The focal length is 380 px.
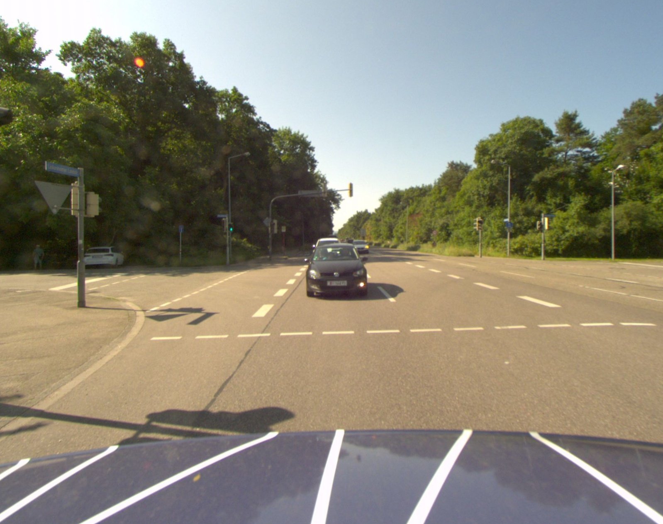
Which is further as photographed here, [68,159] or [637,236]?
[637,236]

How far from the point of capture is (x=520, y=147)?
40.2 metres

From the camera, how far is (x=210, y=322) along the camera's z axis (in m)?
8.13

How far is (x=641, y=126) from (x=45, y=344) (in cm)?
5148

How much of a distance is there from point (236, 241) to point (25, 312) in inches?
1037

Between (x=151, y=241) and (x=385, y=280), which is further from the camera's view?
(x=151, y=241)

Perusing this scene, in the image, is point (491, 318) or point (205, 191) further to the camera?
point (205, 191)

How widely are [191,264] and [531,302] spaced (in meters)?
22.1

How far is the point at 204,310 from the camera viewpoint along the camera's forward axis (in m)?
9.45

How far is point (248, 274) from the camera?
18.4 metres

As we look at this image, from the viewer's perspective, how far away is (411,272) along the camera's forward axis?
17.6 metres

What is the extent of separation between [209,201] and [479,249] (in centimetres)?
2816

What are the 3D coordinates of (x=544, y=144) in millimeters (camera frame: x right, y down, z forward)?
(23382, -12930, 40211)

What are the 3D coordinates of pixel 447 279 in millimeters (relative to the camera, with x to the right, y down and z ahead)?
(4448, 659, 14478)

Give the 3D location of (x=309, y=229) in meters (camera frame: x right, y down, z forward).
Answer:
(-4.19, -6.48, 73.43)

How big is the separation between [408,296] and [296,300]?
10.4 feet

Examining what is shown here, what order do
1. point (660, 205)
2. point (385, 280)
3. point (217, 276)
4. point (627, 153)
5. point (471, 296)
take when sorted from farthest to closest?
point (627, 153) → point (660, 205) → point (217, 276) → point (385, 280) → point (471, 296)

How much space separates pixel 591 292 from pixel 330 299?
7.94 m

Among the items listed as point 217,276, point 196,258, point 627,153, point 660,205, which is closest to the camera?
point 217,276

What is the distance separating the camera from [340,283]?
9.62m

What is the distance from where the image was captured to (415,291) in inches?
450

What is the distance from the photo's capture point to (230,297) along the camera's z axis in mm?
11633

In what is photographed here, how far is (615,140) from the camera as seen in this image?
153 ft
